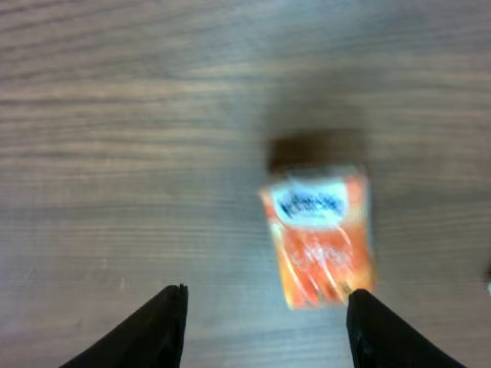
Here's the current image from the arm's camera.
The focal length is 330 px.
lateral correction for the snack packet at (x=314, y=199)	right
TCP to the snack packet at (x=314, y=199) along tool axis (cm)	6.7
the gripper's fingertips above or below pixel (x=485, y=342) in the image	above
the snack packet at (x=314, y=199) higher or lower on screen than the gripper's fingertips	higher
